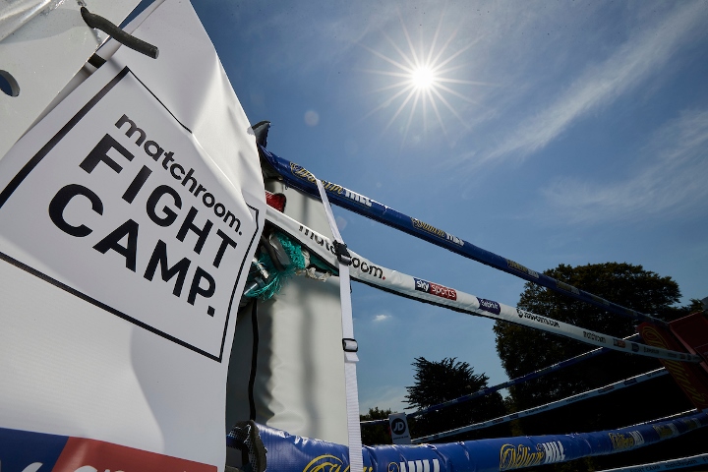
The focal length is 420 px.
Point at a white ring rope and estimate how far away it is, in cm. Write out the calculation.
Location: (458, 298)
Edge pixels: (266, 218), (700, 360)
Apparent size = √((700 − 266)² + (360 − 218)²) = 457 px
Actual size ≈ 317.8 cm
Depth = focal length × actual size ÷ apparent size = 420 × 317.8 ÷ 457 = 292.1 cm
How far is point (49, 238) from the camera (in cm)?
118.6
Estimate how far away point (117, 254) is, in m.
1.305
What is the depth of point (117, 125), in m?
1.409
